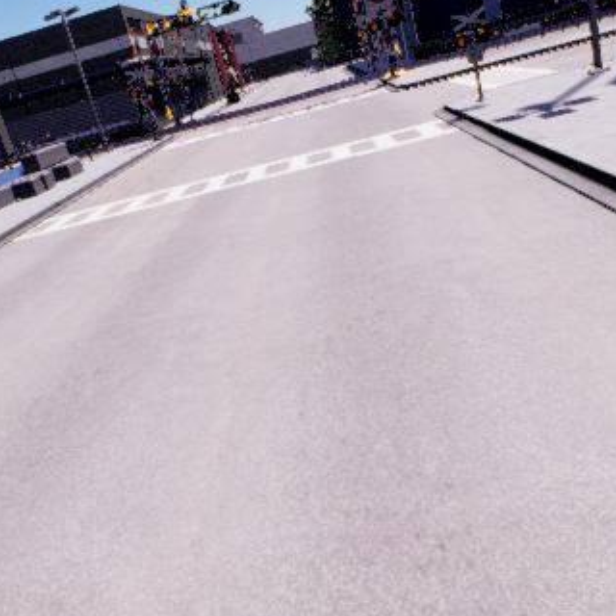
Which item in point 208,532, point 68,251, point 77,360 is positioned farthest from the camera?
point 68,251

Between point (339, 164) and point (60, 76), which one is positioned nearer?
point (339, 164)

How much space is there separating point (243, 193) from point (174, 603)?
13.9 m

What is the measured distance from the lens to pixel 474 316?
702 cm

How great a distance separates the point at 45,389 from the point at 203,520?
4.00 meters

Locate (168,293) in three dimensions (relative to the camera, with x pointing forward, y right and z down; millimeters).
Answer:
(10399, -2402, -282)

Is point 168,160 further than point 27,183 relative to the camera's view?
Yes

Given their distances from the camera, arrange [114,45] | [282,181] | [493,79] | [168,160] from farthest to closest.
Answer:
[114,45] → [168,160] → [493,79] → [282,181]

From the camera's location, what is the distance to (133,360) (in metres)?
8.13

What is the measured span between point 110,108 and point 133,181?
2587 cm

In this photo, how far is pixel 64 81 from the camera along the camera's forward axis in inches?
1968

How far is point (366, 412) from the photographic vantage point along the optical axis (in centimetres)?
580

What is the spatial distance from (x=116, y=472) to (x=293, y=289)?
4076mm

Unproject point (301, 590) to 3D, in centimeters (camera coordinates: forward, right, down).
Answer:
(416, -6, 178)

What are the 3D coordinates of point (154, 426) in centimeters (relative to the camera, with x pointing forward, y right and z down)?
(645, -160, 120)

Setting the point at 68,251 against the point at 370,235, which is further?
the point at 68,251

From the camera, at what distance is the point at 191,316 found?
29.9 ft

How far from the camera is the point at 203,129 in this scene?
44134mm

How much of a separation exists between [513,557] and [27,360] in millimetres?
7443

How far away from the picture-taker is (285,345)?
24.5 feet

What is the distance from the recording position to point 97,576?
15.3 feet

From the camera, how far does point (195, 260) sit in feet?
39.0

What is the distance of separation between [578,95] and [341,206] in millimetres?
8423
